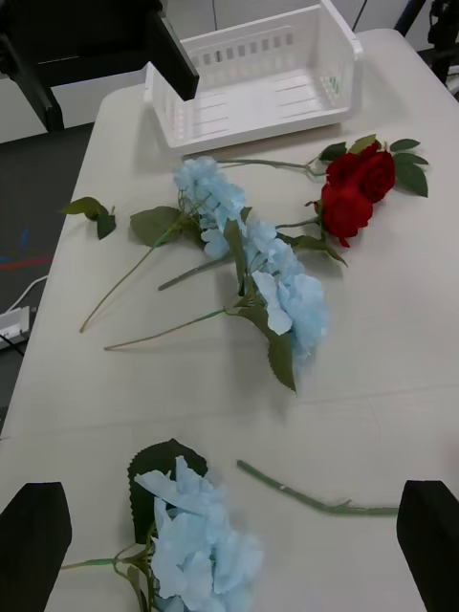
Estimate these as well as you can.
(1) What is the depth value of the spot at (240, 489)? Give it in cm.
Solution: Looks like 36.9 cm.
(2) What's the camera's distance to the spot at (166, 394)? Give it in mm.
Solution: Approximately 443 mm.
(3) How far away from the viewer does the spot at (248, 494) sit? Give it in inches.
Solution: The depth is 14.3 in.
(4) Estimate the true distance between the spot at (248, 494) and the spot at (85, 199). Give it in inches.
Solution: Looks like 20.3 in.
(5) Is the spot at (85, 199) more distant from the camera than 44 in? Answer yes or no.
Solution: no
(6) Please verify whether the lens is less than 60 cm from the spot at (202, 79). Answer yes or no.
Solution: no
